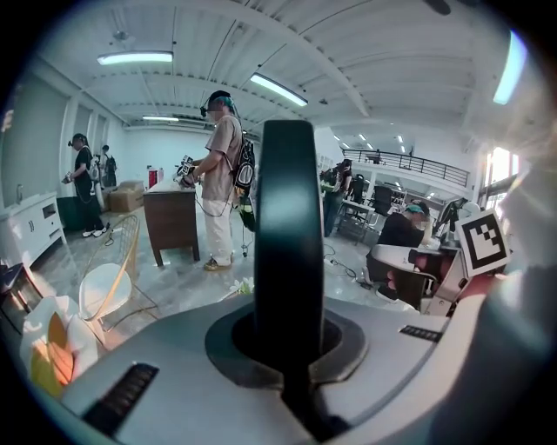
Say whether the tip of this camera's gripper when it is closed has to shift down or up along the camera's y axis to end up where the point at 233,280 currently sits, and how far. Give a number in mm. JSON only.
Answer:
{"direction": "down", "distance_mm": 485}

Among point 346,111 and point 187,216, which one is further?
point 346,111

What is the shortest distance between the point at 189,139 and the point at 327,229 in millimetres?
5326

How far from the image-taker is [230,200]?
1.03 m

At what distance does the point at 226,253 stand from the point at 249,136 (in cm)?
495.2

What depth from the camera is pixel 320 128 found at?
2.97m

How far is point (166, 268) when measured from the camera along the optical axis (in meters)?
1.02

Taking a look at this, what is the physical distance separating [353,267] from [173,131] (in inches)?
244.11

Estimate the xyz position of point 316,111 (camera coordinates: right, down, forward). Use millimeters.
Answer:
(895, -2706, 2557)

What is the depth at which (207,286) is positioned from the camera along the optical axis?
0.98 meters

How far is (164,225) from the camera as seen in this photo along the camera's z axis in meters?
0.94

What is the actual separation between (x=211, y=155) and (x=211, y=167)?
0.282ft

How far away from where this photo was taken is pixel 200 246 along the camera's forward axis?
4.910 feet

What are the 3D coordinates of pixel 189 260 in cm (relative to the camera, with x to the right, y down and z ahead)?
(-97.3, 40.9, 121.9)

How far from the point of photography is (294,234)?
0.198 feet

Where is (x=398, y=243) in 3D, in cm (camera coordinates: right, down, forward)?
(115.7, 20.9, 101.0)

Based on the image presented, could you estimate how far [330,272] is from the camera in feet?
4.72

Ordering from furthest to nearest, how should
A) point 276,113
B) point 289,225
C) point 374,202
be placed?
point 276,113
point 374,202
point 289,225

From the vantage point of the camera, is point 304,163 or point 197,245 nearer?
point 304,163

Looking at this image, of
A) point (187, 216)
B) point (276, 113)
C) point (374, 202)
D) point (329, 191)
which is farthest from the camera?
point (276, 113)

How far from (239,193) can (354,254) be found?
6.373 feet

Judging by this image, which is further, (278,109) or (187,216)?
(278,109)

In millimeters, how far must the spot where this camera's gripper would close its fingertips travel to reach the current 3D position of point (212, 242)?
1144

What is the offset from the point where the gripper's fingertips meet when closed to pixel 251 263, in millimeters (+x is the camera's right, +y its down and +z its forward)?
(-321, 403, 1276)

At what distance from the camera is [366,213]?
210.6 cm

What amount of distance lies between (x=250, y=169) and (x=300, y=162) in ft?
3.44

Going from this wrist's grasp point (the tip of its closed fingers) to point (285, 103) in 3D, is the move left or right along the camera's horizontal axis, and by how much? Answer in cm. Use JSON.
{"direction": "right", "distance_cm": 14.3}
